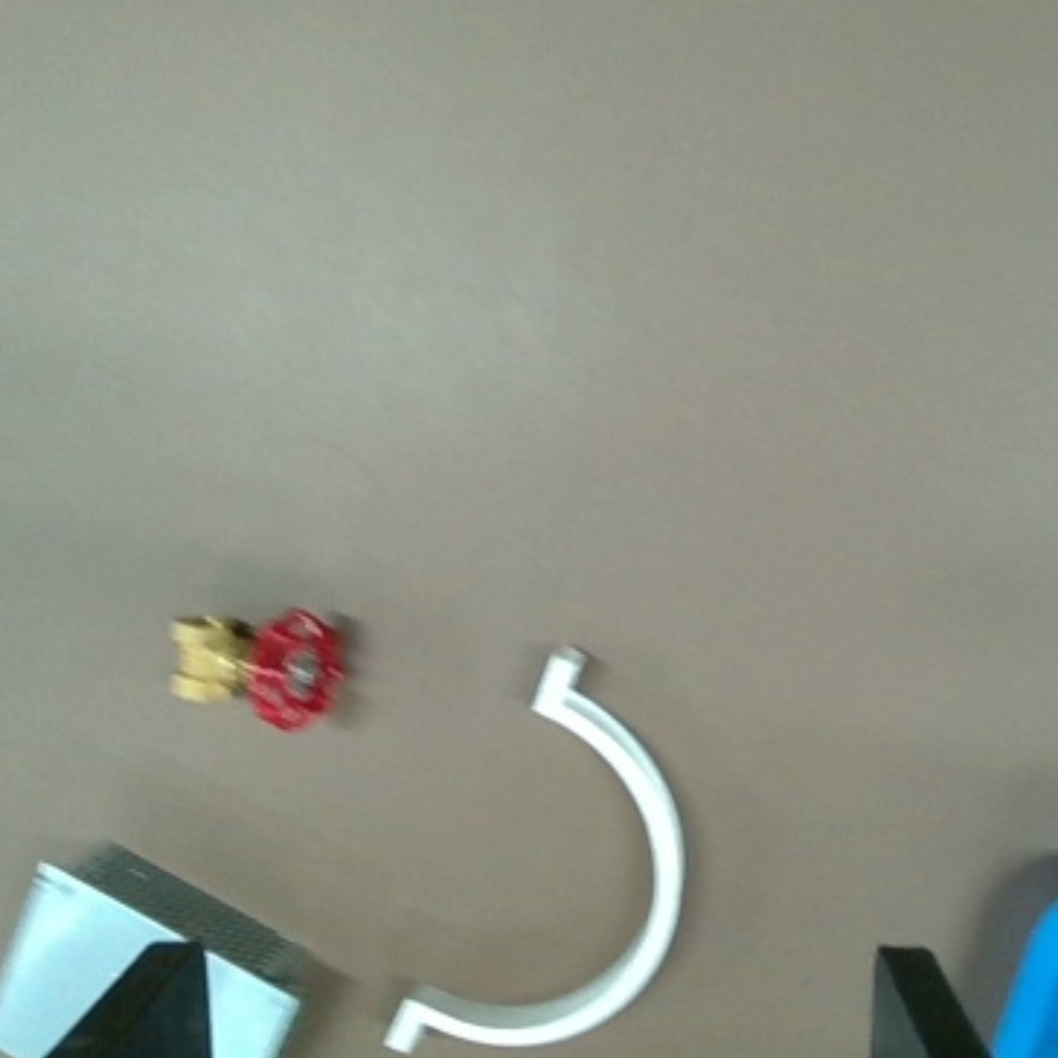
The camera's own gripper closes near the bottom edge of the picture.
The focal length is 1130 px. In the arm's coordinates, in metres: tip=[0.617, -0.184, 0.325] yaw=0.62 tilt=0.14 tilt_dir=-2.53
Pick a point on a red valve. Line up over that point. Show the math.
Red valve: at (268, 664)
Spot straight below the gripper: (694, 659)
Gap right in the image ≈ -0.174 m
Gap up in the image ≈ 0.005 m
Image right, in the arm's axes = (cos(yaw), sin(yaw)) = (cos(0.62), sin(0.62)) = (0.814, 0.581)
Image up, in the arm's axes = (-sin(yaw), cos(yaw)) = (-0.581, 0.814)
Move = gap right · image right + gap up · image up = -0.174 · (0.814, 0.581) + 0.005 · (-0.581, 0.814) = (-0.145, -0.097) m
Goal = tip + move = (0.617, -0.184) + (-0.145, -0.097) = (0.472, -0.281) m
Distance to move = √((-0.145)² + (-0.097)²) = 0.174 m
Lined up to begin with (within 0.02 m)? 0.174 ≥ 0.02, so no
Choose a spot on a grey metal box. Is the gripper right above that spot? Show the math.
Grey metal box: at (65, 966)
Spot straight below the gripper: (694, 659)
Gap right in the image ≈ -0.286 m
Gap up in the image ≈ -0.137 m
Image right, in the arm's axes = (cos(yaw), sin(yaw)) = (cos(0.62), sin(0.62)) = (0.814, 0.581)
Image up, in the arm's axes = (-sin(yaw), cos(yaw)) = (-0.581, 0.814)
Move = gap right · image right + gap up · image up = -0.286 · (0.814, 0.581) + (-0.137) · (-0.581, 0.814) = (-0.153, -0.278) m
Goal = tip + move = (0.617, -0.184) + (-0.153, -0.278) = (0.464, -0.462) m
Distance to move = √((-0.153)² + (-0.278)²) = 0.317 m
Lined up (within 0.02 m)? 0.317 ≥ 0.02, so no
